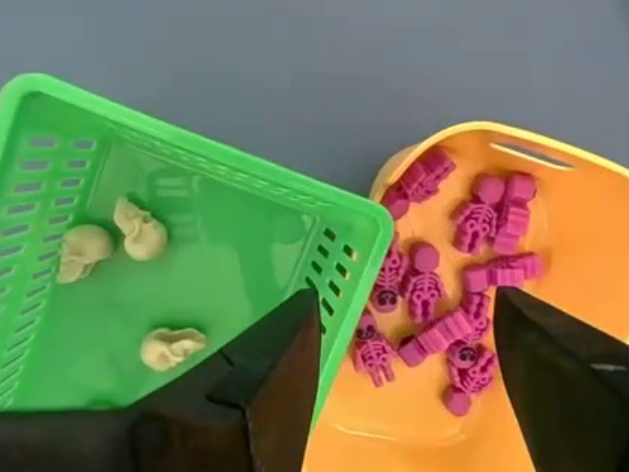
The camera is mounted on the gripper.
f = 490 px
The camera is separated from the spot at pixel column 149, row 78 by 19 cm.
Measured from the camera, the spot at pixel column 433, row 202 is 21 cm away.
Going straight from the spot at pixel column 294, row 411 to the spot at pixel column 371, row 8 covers 16 cm.
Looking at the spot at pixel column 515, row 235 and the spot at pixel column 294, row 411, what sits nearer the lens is the spot at pixel column 294, row 411.
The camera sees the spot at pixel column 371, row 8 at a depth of 19 cm.
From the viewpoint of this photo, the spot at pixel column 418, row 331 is 22 cm away.
